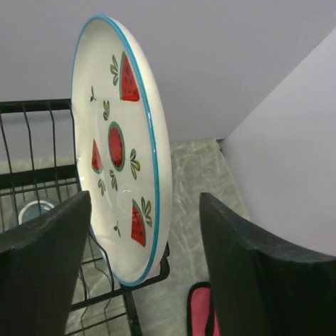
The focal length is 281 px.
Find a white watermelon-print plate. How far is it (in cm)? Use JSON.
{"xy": [124, 151], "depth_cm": 21.5}
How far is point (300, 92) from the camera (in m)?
0.488
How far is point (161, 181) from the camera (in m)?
0.136
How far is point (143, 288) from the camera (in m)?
0.473
